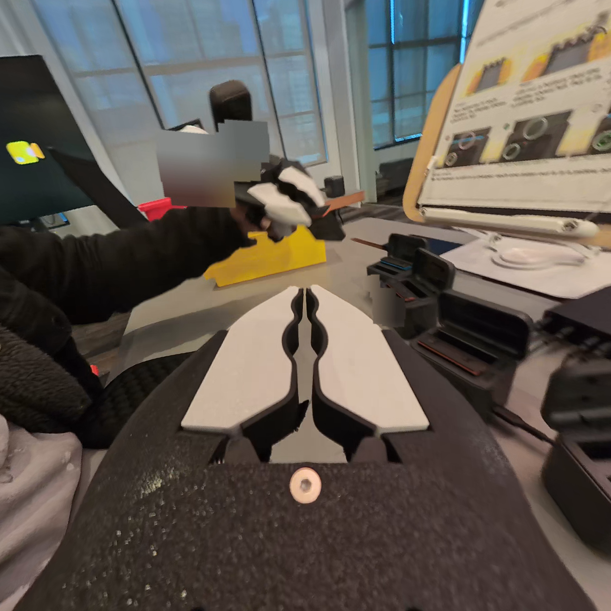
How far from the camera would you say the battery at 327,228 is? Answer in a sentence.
From the lens, the battery at 327,228 is about 279 millimeters away.
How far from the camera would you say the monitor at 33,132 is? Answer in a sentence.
From the lens, the monitor at 33,132 is about 1900 millimeters away.
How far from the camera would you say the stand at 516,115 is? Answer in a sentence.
From the lens, the stand at 516,115 is about 327 millimeters away.
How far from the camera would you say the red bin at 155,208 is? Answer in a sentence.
From the lens, the red bin at 155,208 is about 783 millimeters away.
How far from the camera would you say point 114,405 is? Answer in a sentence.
From the lens, point 114,405 is about 301 millimeters away.
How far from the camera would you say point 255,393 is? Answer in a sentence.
From the lens, point 255,393 is about 72 millimeters away.
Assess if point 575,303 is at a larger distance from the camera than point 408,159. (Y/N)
N
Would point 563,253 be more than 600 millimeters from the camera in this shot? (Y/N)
N
